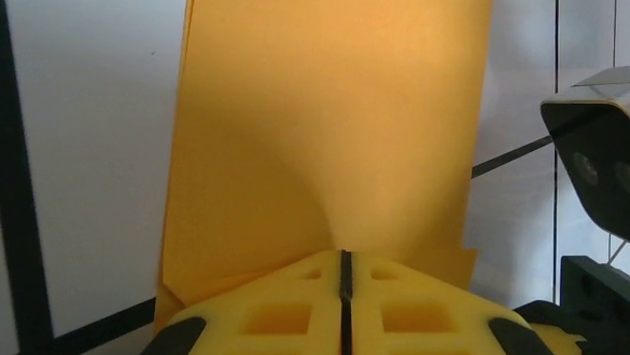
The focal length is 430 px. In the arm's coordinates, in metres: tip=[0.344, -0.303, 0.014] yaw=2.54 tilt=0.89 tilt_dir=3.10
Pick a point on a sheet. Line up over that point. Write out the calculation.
Sheet: pixel (333, 60)
Going straight down, the gripper lands at: (328, 264)
Gap right in the image ≈ 0.001 m
Gap up in the image ≈ 0.047 m
Image right, in the arm's axes = (cos(yaw), sin(yaw)) = (cos(2.54), sin(2.54)) = (-0.824, 0.566)
Image up, in the arm's axes = (-sin(yaw), cos(yaw)) = (-0.566, -0.824)
Move = gap right * image right + gap up * image up = 0.001 * (-0.824, 0.566) + 0.047 * (-0.566, -0.824) = (-0.027, -0.038) m
Goal = tip + move = (0.344, -0.303) + (-0.027, -0.038) = (0.317, -0.341) m
Length of the move = sqrt((-0.027)^2 + (-0.038)^2) = 0.047 m
Lined up before the move (within 0.02 m)? 0.047 >= 0.02, so no
